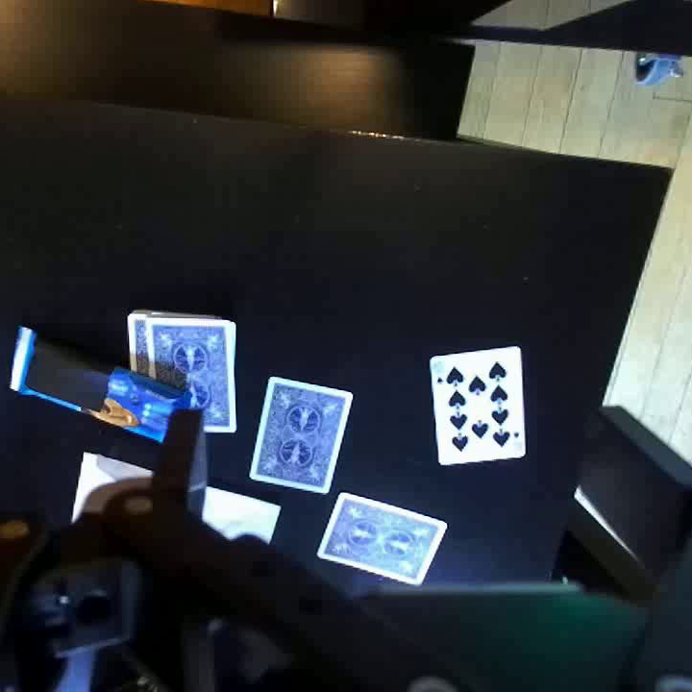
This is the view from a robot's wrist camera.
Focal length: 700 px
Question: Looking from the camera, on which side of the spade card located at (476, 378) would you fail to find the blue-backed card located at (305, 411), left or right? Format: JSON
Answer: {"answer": "right"}

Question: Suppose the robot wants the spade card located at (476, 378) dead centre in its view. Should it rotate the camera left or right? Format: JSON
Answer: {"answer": "right"}

